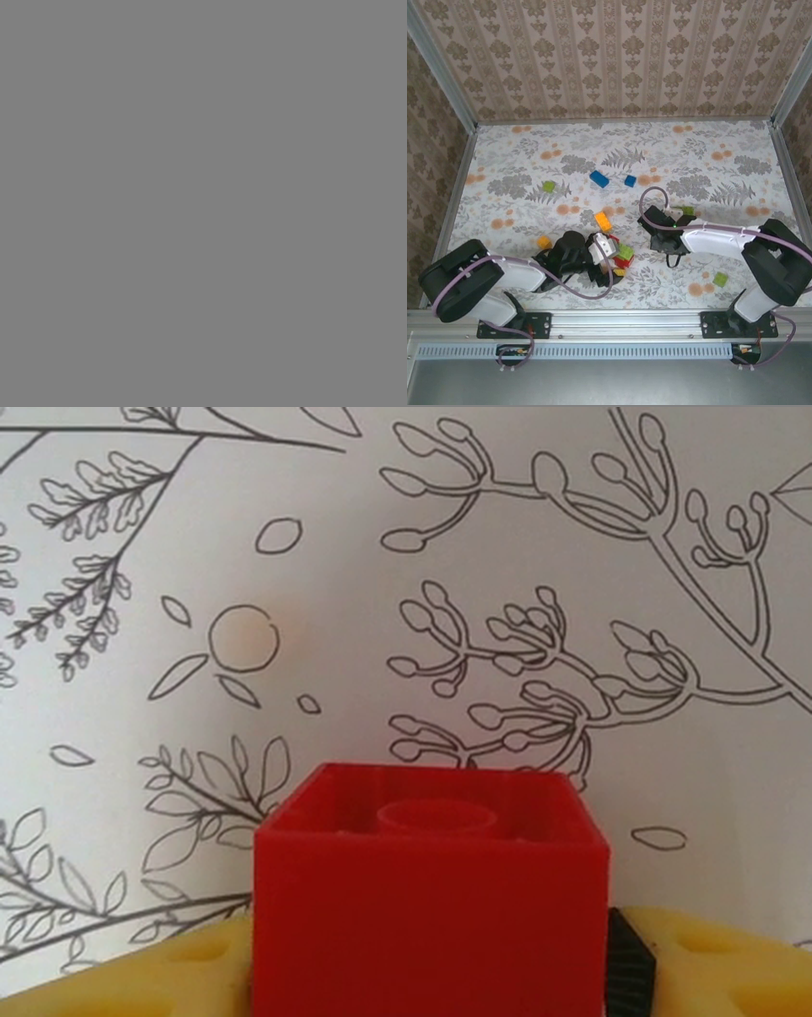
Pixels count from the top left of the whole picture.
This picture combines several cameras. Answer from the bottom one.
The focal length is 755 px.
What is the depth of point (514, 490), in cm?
9.4
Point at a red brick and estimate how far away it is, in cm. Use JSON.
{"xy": [429, 919], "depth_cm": 6.7}
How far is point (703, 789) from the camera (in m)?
0.096
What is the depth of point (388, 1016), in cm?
6.8
